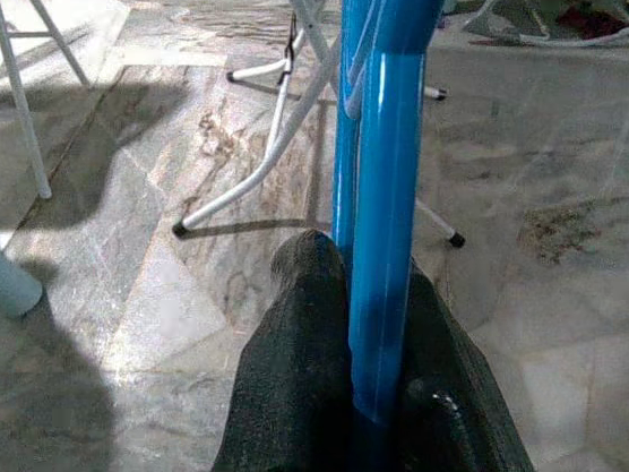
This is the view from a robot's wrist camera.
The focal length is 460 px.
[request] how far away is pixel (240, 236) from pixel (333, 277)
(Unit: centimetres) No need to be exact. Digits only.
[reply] 88
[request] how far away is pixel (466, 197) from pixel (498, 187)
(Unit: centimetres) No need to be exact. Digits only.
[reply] 8
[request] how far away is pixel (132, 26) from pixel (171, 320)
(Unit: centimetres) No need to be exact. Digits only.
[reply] 104
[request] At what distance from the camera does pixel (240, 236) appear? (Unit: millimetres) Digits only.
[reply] 944
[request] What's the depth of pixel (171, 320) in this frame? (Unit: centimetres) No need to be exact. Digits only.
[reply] 84
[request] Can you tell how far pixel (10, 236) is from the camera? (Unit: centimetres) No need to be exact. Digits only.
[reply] 94
